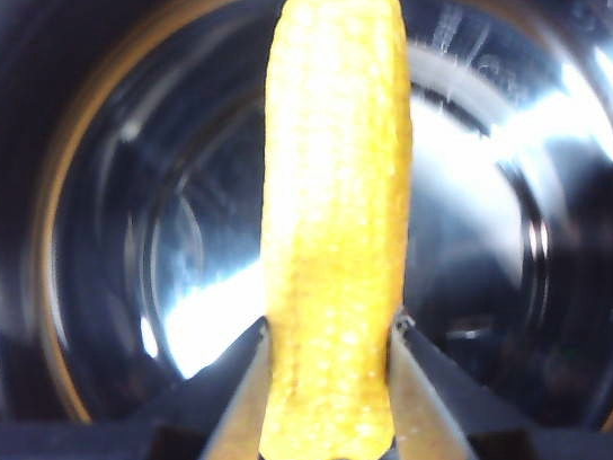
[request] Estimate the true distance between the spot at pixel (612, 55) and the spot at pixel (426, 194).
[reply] ~0.077 meters
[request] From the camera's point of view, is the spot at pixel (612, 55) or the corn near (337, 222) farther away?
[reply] the spot at pixel (612, 55)
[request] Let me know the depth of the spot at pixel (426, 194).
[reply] ~0.196 meters
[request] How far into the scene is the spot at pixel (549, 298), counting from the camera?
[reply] ~0.194 meters
